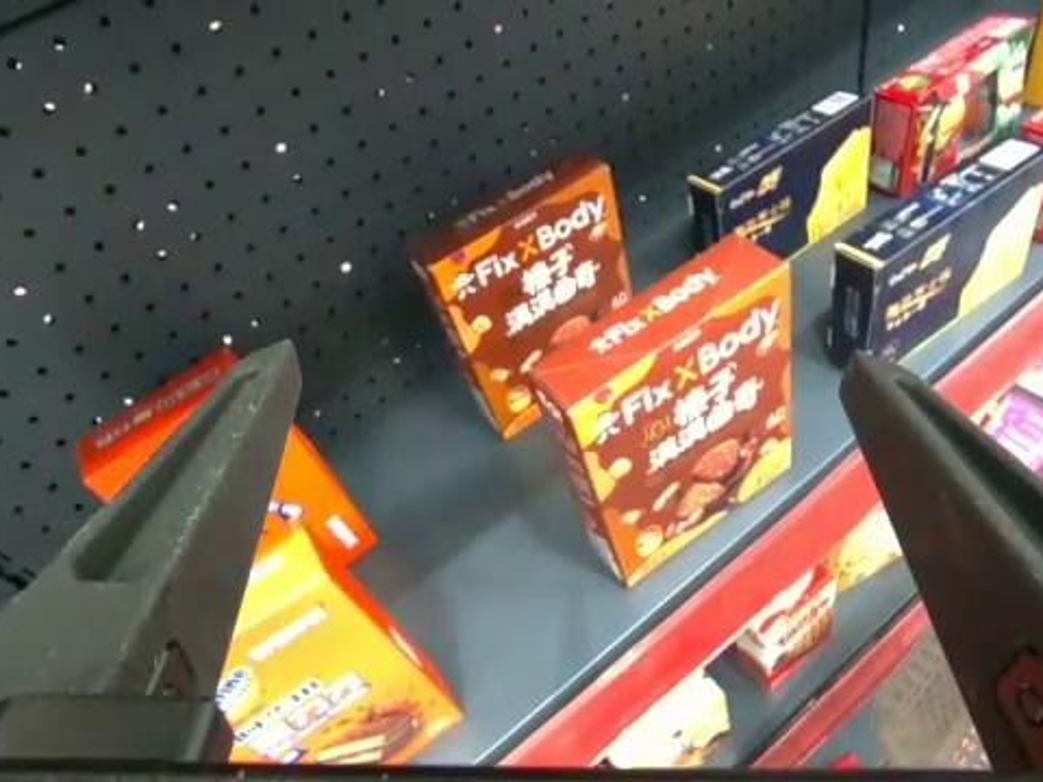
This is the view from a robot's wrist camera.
| width of the glossy red cracker box at pixel 665,398 (meters) | 0.145 |
| the glossy red cracker box at pixel 665,398 observed depth (meters) | 0.363 |
| camera-to-orange box at pixel 120,444 distance (meters) | 0.397 |
